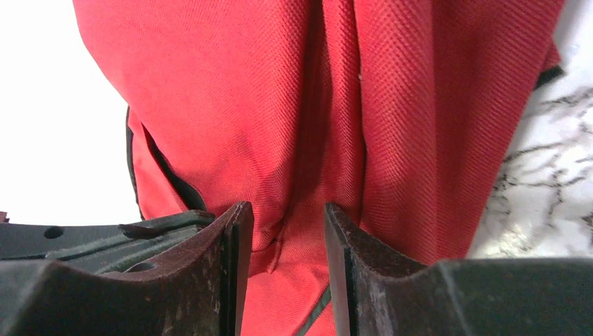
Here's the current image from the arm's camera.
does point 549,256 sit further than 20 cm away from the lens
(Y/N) N.
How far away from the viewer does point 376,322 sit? About 5.8 cm.
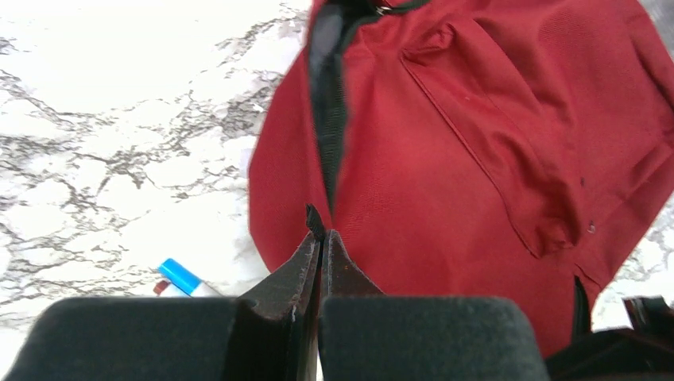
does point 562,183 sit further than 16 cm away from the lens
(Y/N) Y.
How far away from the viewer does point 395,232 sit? About 25.5 cm.
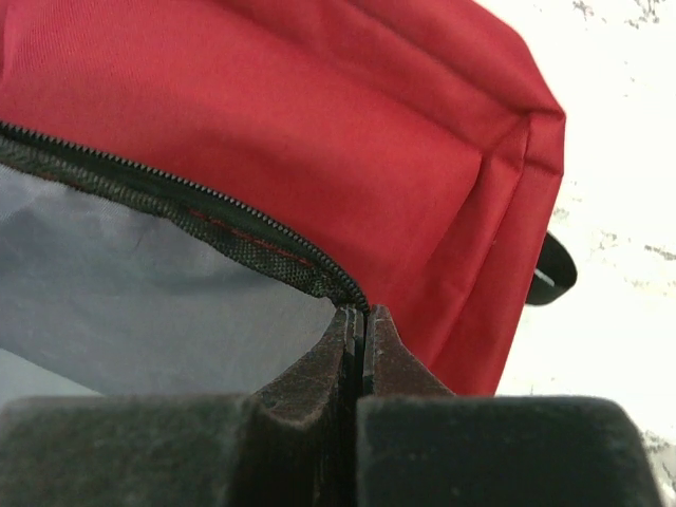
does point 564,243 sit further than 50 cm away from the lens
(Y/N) N.
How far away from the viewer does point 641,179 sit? About 26.4 cm.
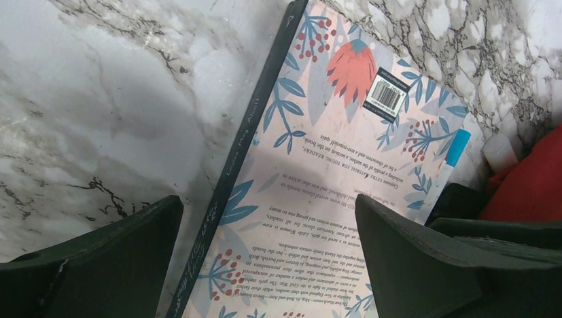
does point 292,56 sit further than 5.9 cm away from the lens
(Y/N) Y.
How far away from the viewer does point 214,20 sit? About 13.9 cm.
